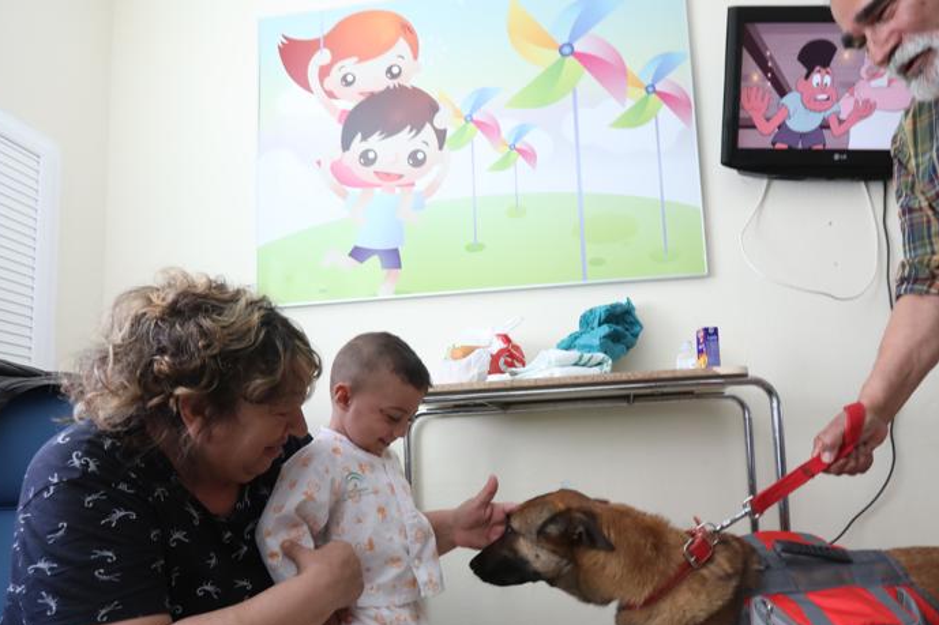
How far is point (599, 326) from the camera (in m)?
2.486
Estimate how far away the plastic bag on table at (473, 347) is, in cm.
243.0
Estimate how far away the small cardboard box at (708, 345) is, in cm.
233.0
